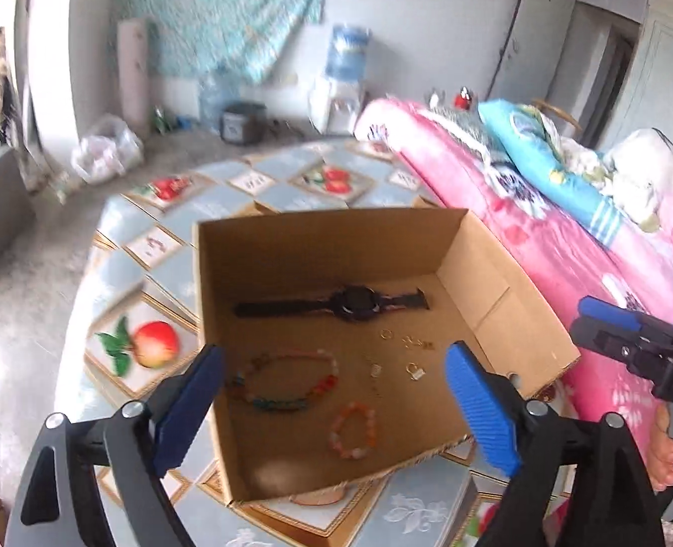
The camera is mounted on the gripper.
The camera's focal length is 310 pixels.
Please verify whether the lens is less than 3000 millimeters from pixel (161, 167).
Yep.
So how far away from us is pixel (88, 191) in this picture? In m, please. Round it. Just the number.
1.11
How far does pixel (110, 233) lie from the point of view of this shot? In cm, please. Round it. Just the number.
35
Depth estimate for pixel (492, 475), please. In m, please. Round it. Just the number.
0.23
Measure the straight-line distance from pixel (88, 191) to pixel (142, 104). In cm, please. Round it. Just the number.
68
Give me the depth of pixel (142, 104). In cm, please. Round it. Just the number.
139
